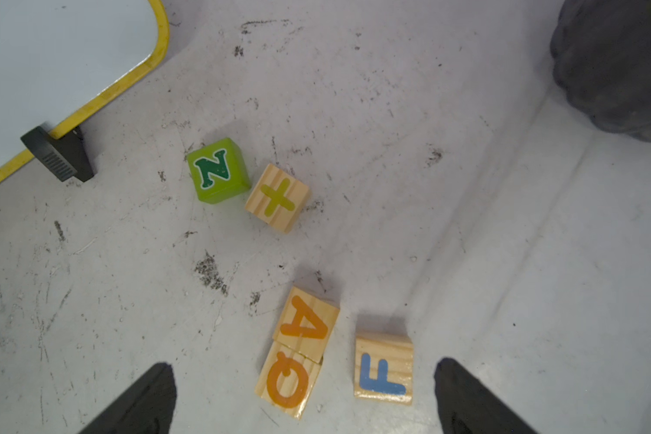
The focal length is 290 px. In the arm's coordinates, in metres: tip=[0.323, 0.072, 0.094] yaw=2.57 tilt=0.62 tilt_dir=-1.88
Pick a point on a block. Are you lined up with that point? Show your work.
Block: pixel (382, 350)
Where the gripper would land if it went straight down: (325, 325)
Error right in the image: about 0.031 m
Error up in the image: about -0.011 m
Image right, in the arm's axes = (cos(yaw), sin(yaw)) = (cos(2.57), sin(2.57)) = (-0.841, 0.541)
Image up, in the arm's axes = (-sin(yaw), cos(yaw)) = (-0.541, -0.841)
Move = error right * image right + error up * image up = 0.031 * (-0.841, 0.541) + (-0.011) * (-0.541, -0.841) = (-0.020, 0.026) m
Target = tip + move = (0.323, 0.072) + (-0.020, 0.026) = (0.303, 0.098) m
Distance to move = sqrt((-0.020)^2 + 0.026^2) = 0.033 m
Lined up (within 0.02 m)? 0.033 >= 0.02, so no
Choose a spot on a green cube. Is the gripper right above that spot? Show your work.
Green cube: pixel (217, 166)
Where the gripper would land if it went straight down: (325, 325)
Error right in the image: about -0.063 m
Error up in the image: about 0.085 m
Image right, in the arm's axes = (cos(yaw), sin(yaw)) = (cos(2.57), sin(2.57)) = (-0.841, 0.541)
Image up, in the arm's axes = (-sin(yaw), cos(yaw)) = (-0.541, -0.841)
Move = error right * image right + error up * image up = -0.063 * (-0.841, 0.541) + 0.085 * (-0.541, -0.841) = (0.007, -0.106) m
Target = tip + move = (0.323, 0.072) + (0.007, -0.106) = (0.330, -0.034) m
Distance to move = sqrt(0.007^2 + (-0.106)^2) = 0.106 m
Lined up (within 0.02 m)? 0.106 >= 0.02, so no
